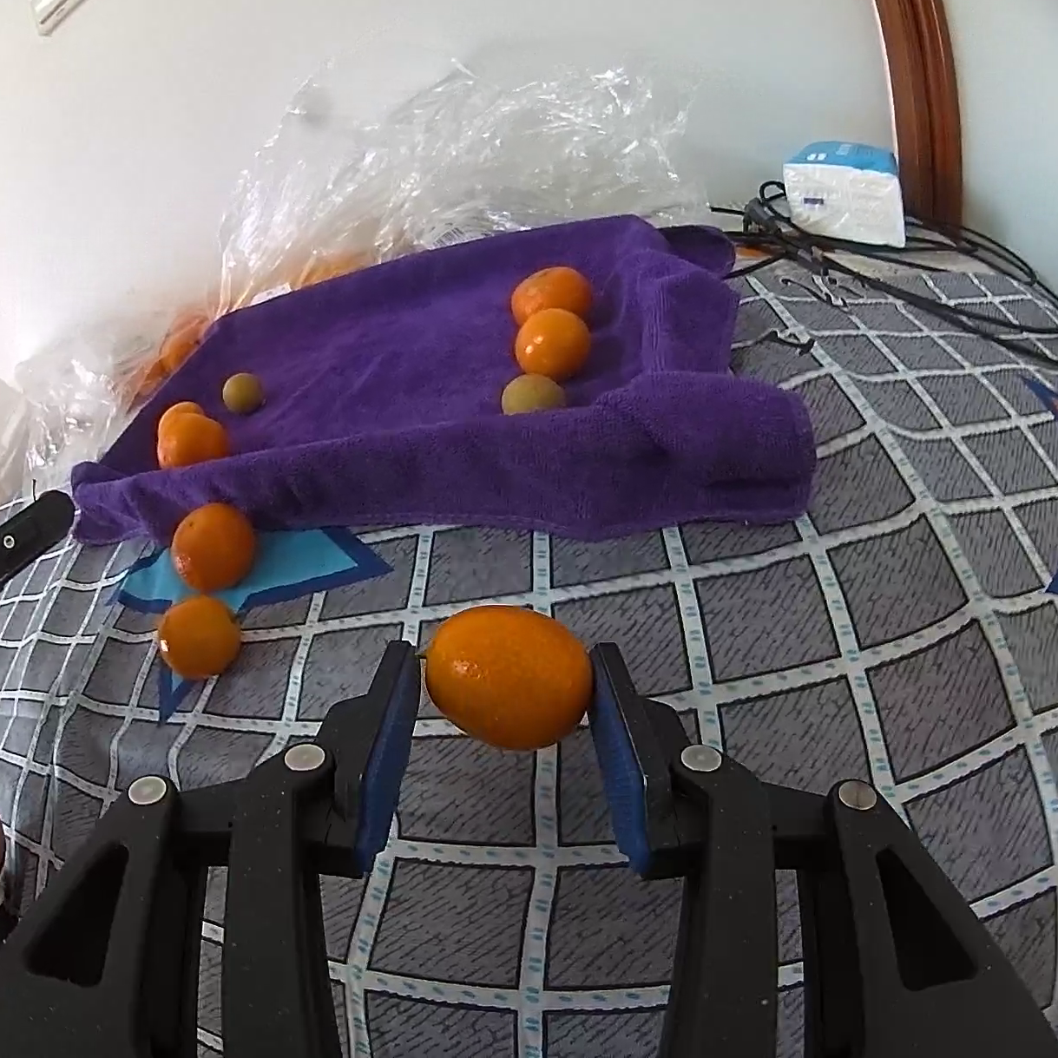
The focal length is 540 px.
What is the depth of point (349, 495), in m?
0.199
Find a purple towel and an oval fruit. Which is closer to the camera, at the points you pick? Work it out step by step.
Purple towel: at (384, 370), depth ≈ 28.8 cm
Oval fruit: at (509, 675), depth ≈ 9.8 cm
Depths: 9.8 < 28.8
Closer: oval fruit
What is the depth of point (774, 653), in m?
0.126
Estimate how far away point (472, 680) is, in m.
0.099
